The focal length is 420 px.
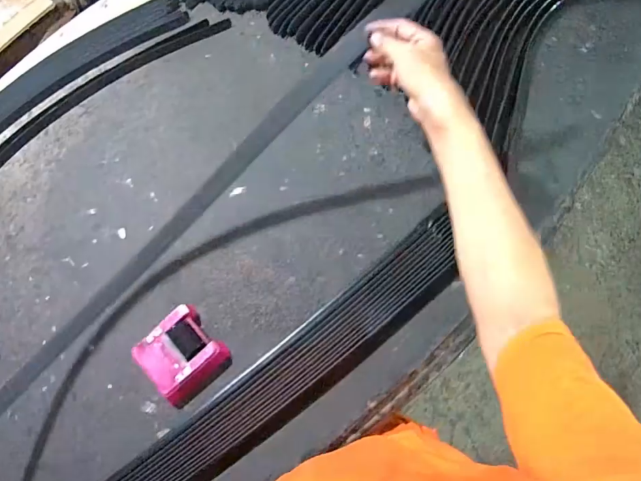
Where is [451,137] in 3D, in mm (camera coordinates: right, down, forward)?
(126, -99, 378)

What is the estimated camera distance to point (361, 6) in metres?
0.800

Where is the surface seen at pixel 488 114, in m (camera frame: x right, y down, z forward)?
(0.304, -0.229, 0.689)

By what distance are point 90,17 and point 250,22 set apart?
0.497m

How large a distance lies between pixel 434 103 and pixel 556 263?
4.519 ft

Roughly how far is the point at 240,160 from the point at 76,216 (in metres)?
0.341

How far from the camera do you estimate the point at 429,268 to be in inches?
23.09

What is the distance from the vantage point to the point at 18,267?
62.7cm

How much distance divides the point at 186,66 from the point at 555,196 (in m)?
0.751

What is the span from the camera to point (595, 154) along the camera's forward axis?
27.33 inches

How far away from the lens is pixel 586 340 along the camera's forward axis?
4.541 ft

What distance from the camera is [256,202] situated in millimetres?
658

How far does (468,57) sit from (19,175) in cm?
94.8

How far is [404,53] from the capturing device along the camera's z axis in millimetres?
402

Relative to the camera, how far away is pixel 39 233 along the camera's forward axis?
656mm

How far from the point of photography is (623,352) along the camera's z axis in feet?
4.460

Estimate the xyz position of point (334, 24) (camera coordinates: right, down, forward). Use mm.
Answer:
(41, -448, 790)
